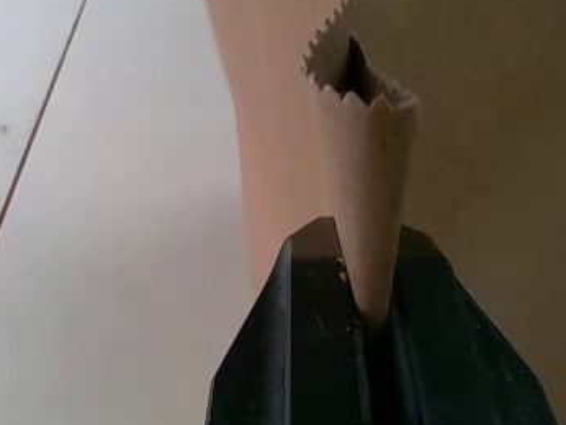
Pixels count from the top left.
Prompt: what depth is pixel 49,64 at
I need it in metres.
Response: About 0.363 m from the camera.

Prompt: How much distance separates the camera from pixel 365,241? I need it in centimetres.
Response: The depth is 6.6 cm.

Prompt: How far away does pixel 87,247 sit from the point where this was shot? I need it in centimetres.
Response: Its depth is about 26.4 cm.

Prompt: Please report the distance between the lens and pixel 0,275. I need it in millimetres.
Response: 258 mm.

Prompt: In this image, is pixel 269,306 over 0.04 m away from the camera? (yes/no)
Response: yes

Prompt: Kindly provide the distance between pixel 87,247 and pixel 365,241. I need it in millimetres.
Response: 217 mm or so.

